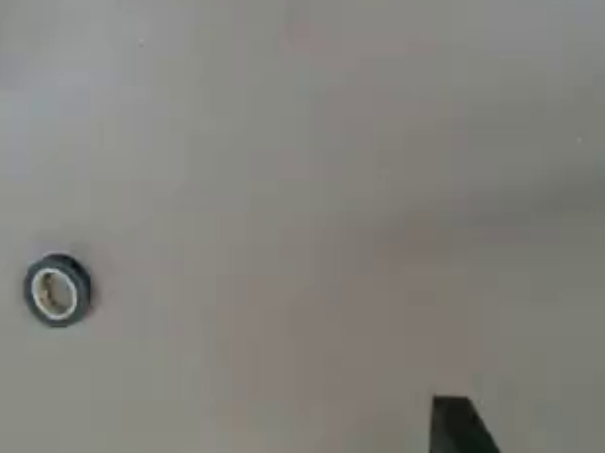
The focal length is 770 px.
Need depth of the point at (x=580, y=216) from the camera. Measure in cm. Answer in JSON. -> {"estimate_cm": 60.5}
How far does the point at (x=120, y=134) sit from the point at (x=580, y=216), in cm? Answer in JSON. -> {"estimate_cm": 36.1}
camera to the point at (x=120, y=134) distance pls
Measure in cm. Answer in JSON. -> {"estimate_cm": 57.7}
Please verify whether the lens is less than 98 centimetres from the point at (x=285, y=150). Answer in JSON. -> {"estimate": true}
